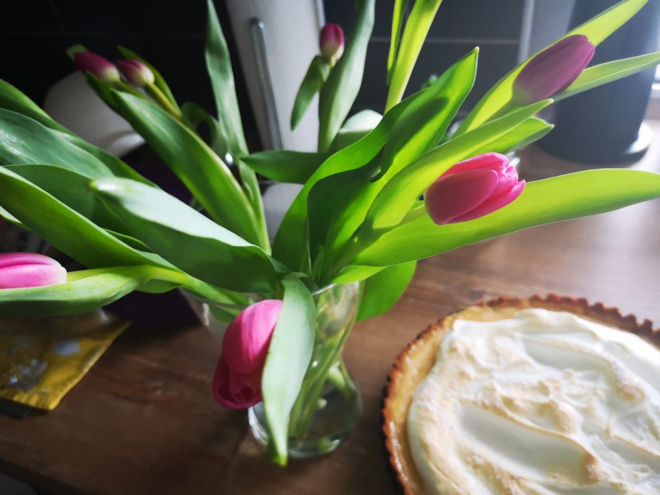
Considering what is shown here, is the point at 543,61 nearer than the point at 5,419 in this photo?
Yes

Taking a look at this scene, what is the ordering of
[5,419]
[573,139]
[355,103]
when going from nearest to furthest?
[5,419], [573,139], [355,103]

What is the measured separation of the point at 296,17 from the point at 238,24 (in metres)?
0.06

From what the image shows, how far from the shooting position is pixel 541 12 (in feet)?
2.27

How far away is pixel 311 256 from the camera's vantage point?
0.31m

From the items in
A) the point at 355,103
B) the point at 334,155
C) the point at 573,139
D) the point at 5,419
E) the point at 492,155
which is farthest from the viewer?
the point at 355,103

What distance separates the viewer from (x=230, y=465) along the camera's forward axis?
1.38 ft

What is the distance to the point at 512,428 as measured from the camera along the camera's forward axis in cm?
34

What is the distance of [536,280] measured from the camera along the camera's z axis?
1.77ft

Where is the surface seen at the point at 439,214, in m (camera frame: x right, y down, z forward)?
(0.04, -0.01, 0.21)

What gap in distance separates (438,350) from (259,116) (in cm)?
37

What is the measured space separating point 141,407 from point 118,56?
73 cm

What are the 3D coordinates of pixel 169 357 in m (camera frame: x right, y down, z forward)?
(-0.16, 0.11, 0.51)

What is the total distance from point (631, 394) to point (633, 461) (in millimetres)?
45

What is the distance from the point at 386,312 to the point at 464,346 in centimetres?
14

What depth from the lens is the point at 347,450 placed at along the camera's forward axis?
1.38ft

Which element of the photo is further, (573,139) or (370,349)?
(573,139)

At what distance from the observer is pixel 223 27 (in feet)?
2.64

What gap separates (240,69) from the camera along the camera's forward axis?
2.78 ft

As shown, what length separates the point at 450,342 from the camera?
0.40m

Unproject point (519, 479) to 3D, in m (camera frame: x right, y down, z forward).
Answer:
(0.12, 0.14, 0.32)

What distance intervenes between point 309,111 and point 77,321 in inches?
13.6

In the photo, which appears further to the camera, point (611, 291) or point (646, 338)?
point (611, 291)
